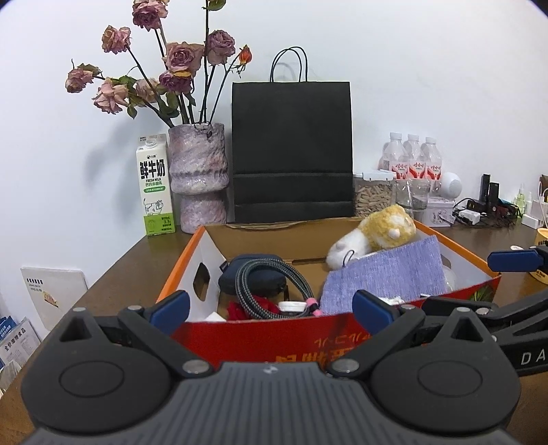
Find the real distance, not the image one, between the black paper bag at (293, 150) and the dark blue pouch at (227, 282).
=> about 35.0cm
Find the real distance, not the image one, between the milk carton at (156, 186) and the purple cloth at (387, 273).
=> about 50.1cm
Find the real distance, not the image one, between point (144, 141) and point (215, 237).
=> about 33.8cm
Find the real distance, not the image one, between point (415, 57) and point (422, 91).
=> about 11.2cm
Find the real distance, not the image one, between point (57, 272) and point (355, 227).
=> about 99.3cm
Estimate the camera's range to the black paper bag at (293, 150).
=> about 51.4cm
